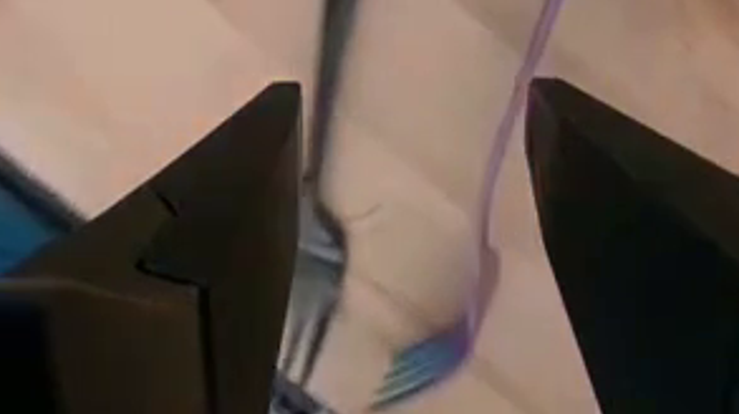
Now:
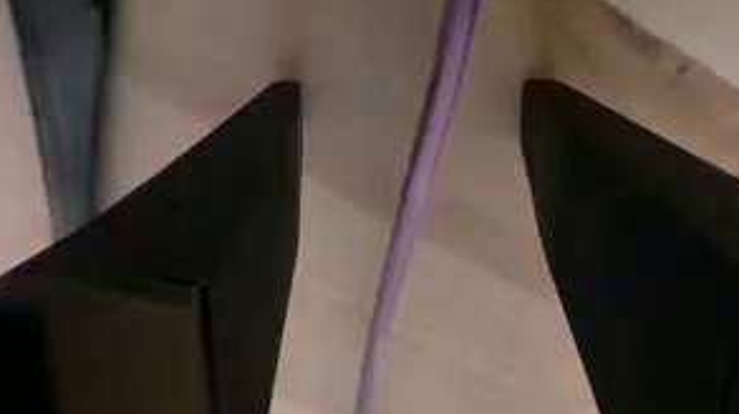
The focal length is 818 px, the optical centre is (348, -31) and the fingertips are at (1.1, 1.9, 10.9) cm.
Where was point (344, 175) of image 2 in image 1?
[495, 13]
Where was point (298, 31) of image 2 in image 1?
out of view
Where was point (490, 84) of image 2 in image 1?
out of view
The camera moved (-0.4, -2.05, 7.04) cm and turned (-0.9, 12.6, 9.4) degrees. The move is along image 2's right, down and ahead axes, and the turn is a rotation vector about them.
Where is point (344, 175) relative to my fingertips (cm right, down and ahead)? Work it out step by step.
Same point in image 1: (495, 13)
Lens distortion: small
Without the rotation = (495, 13) rotated by (0.9, -12.6, -9.4) degrees = (318, -10)
Parallax in y = -10 - 175 = -185 px
Pixels from centre = -10 - (-31) = 21 px
Depth = (focal length * move down - pixels from centre * move ahead) / parallax = (818 * (-2.05) - 21 * 7.04) / (-185) = (-1676.9 - 147.84) / (-185) = -1824.74 / (-185) = 9.9 cm
Right of the camera = (x - centre x) * depth / focal length = (344 - 348) * 9.9 / 818 = 0.0 cm
Down from the camera = (y - centre y) * depth / focal length = (175 - (-31)) * 9.9 / 818 = 2.5 cm
Offset = (right, down, depth) - fingertips = (0.0, 2.5, 9.9) - (1.1, 1.9, 10.9) = (-1.1, 0.6, -1.0) cm
If I closed now, would that point be between the fingertips? yes
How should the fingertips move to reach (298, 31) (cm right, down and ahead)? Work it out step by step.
Same point in image 1: out of view, so can't triangulate
Depth ~ 9.8 cm
Right of the camera = (x - centre x) * depth / focal length = (298 - 348) * 9.8 / 818 = -0.6 cm
Down from the camera = (y - centre y) * depth / focal length = (31 - (-31)) * 9.8 / 818 = 0.7 cm
Offset = (right, down, depth) - fingertips = (-0.6, 0.7, 9.8) - (1.1, 1.9, 10.9) = (-1.7, -1.2, -1.1) cm
If I closed now, would that point be between the fingertips? maybe
